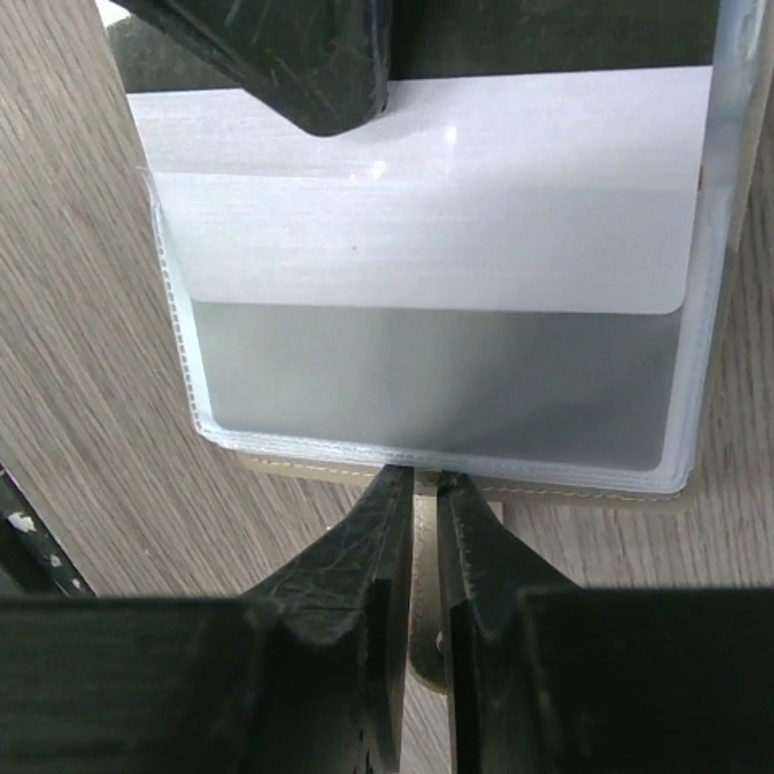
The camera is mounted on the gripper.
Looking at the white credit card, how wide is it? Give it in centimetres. 3.4
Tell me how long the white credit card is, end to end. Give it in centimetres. 8.6
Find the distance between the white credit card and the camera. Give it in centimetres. 10.4
